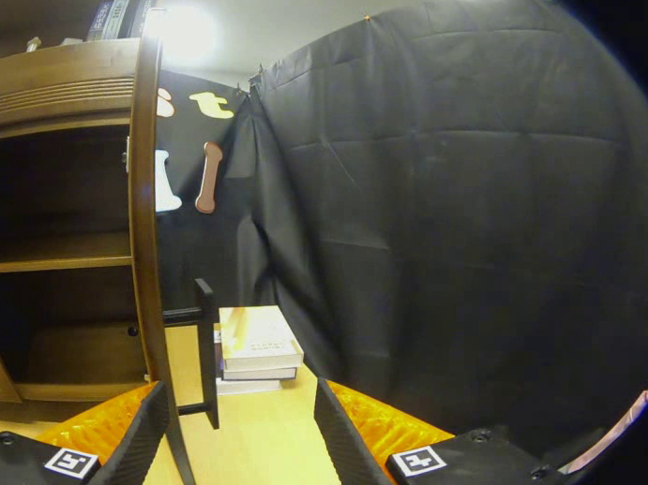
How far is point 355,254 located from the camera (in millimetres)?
996

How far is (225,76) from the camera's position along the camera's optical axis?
4.883 ft

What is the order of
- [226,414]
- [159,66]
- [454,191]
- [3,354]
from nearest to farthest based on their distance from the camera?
[159,66] → [3,354] → [226,414] → [454,191]

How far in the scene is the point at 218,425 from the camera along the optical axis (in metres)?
0.183

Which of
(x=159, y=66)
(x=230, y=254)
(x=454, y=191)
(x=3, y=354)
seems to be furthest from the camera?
(x=230, y=254)

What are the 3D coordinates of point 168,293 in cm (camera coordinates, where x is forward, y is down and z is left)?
(102.5, 22.4, 59.4)

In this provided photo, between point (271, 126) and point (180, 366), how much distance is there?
126.3 cm

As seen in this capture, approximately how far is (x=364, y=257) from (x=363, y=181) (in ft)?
0.902

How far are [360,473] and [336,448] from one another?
0.030m

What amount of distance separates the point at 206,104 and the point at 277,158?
1.574ft

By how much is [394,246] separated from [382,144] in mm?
353

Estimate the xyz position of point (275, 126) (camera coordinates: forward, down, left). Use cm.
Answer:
(132.1, -62.7, 20.1)

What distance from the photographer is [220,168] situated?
1251mm

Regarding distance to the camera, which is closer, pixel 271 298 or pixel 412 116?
pixel 412 116

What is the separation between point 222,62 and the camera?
4.707ft

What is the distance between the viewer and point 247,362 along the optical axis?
561 mm

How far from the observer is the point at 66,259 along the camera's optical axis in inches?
11.51

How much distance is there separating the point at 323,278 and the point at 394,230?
388 mm

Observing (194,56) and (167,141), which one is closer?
(167,141)

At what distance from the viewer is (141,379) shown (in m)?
0.402

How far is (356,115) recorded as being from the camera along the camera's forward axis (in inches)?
37.13

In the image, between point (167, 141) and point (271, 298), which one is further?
point (271, 298)

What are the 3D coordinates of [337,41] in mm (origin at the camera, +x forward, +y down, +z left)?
(969, -918, -126)
